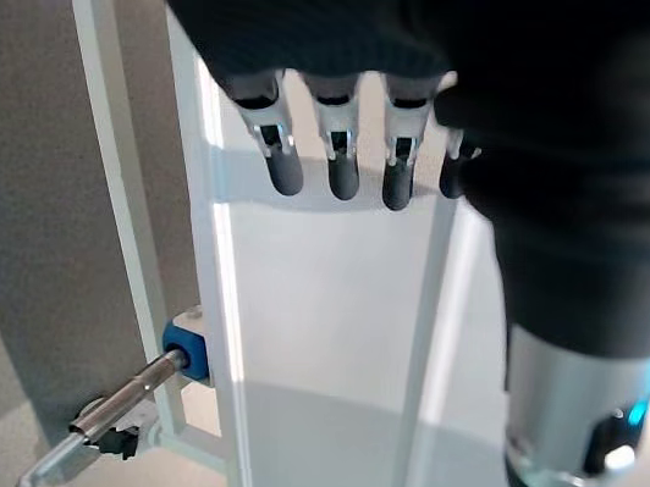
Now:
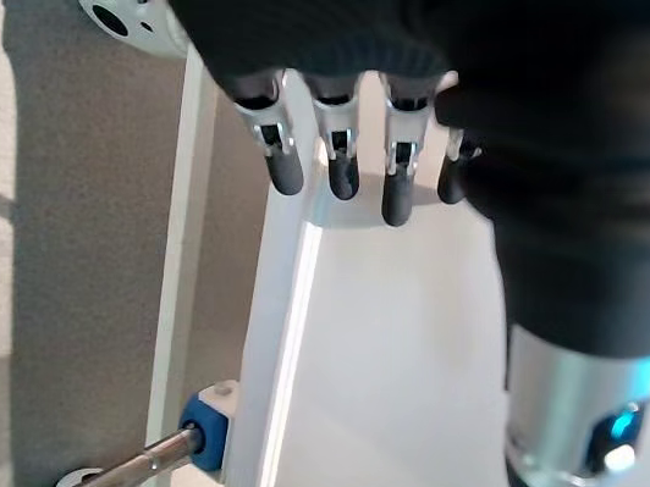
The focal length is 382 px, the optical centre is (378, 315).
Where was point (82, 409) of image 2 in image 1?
[80, 350]
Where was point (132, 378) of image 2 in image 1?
[118, 316]
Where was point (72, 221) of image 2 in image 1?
[7, 172]
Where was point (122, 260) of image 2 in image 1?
[70, 203]
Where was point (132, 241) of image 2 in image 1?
[73, 181]
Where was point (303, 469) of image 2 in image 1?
[275, 361]
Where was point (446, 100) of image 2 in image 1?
on the gripper
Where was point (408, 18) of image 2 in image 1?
on the gripper
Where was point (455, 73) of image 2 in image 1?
on the gripper
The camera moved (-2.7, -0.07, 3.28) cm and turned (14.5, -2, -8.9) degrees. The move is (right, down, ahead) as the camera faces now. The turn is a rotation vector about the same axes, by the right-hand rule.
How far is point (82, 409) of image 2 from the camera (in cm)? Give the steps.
Same point in image 1: (80, 350)
Lens distortion: small
With the camera's turn undone = (80, 350) rotated by (-14.5, 2, 8.9) degrees = (80, 402)
Disparity in y = 402 - 409 = -7 px, too small to triangulate
Estimated depth ≈ 44.1 cm
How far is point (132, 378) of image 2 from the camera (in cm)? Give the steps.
Same point in image 1: (118, 316)
Lens distortion: small
With the camera's turn undone = (118, 316) rotated by (-14.5, 2, 8.9) degrees = (128, 373)
Disparity in y = 373 - 378 = -5 px, too small to triangulate
Estimated depth ≈ 48.2 cm
